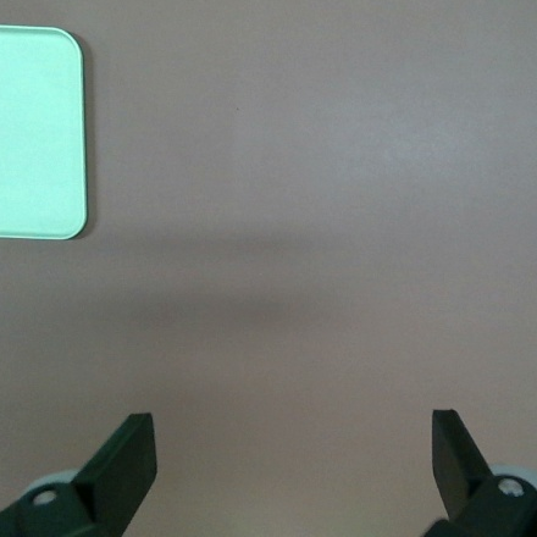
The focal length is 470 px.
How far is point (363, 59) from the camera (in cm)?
59.4
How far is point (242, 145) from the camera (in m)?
0.610
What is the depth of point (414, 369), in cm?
65.2
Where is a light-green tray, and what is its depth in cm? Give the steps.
Location: (9, 149)
Opposite edges: (9, 26), (9, 236)
Size in pixels = 236 - 26 = 210 px
Real size ~ 26.6 cm
Depth = focal length * real size / size in pixels = 470 * 26.6 / 210 = 59.5 cm
